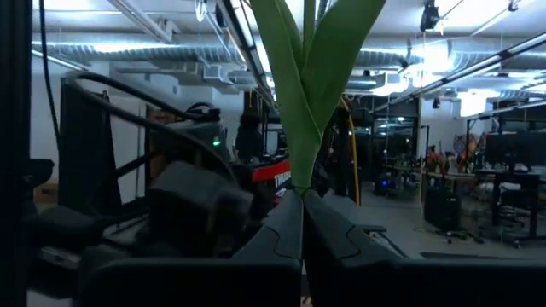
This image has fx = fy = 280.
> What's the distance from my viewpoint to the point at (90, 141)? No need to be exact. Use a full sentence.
The range from the camera to the point at (90, 141) is 2.8 metres.
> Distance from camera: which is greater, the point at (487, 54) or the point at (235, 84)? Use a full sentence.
Comparing how far the point at (487, 54) and the point at (235, 84) are from the camera, the farther is the point at (235, 84).
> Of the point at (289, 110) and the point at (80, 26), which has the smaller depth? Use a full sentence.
Looking at the point at (289, 110) and the point at (80, 26), the camera sits closer to the point at (289, 110).
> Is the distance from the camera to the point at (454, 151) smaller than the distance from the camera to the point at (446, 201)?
No
